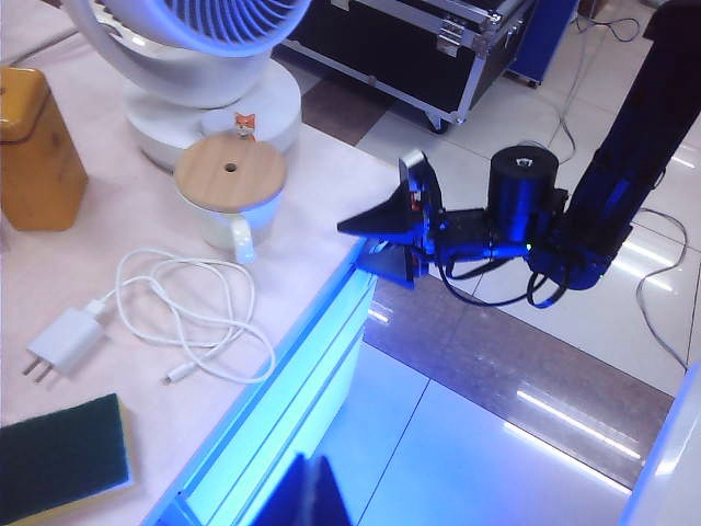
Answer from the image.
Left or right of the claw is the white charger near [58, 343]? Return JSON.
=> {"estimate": "left"}
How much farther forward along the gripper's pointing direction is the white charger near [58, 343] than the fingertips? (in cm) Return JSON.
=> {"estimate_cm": 26.3}
